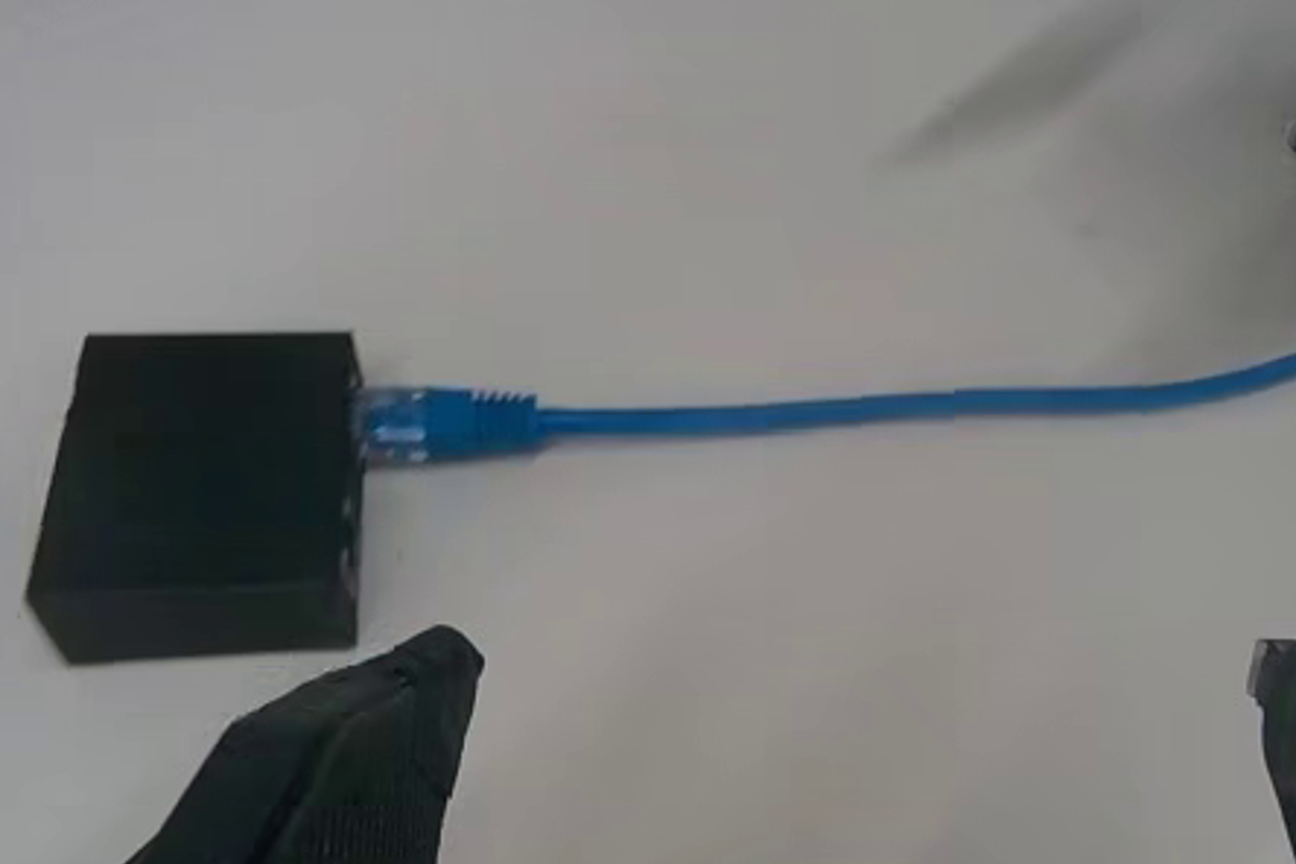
- the small black box @ column 199, row 526 aperture needed: 4.5 centimetres.
- the small black box @ column 199, row 526 depth from viewpoint: 17.3 centimetres.
